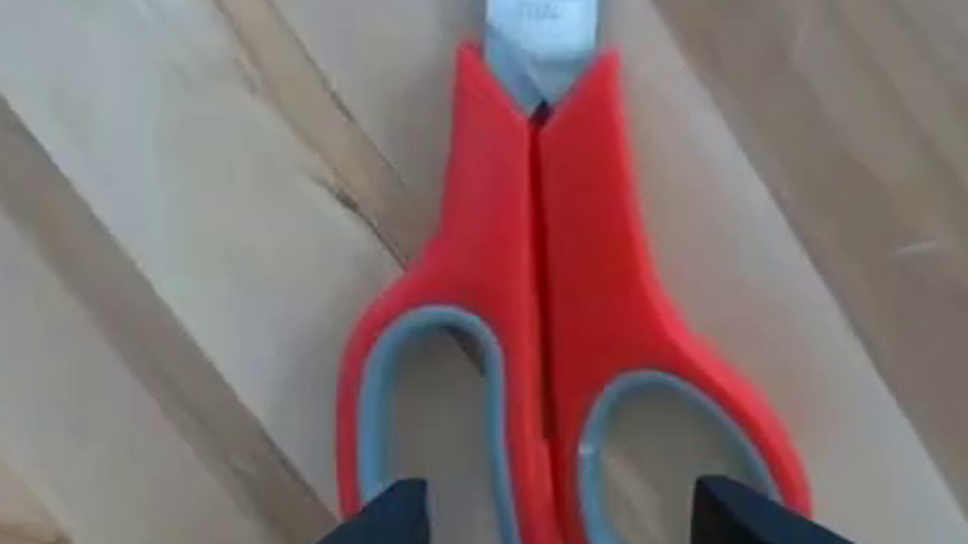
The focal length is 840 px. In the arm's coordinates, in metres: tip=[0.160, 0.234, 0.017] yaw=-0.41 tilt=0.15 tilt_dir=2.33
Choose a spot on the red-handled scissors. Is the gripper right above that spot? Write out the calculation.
Red-handled scissors: pixel (535, 278)
Where the gripper would land: (583, 449)
Error right in the image ≈ -0.009 m
Error up in the image ≈ 0.026 m
Image right, in the arm's axes = (cos(yaw), sin(yaw)) = (cos(-0.41), sin(-0.41)) = (0.917, -0.399)
Image up, in the arm's axes = (-sin(yaw), cos(yaw)) = (0.399, 0.917)
Move = error right × image right + error up × image up = -0.009 × (0.917, -0.399) + 0.026 × (0.399, 0.917) = (0.002, 0.027) m
New position = tip + move = (0.160, 0.234) + (0.002, 0.027) = (0.162, 0.261) m
Length of the move = √(0.002² + 0.027²) = 0.027 m
Lined up (within 0.02 m)? 0.027 ≥ 0.02, so no
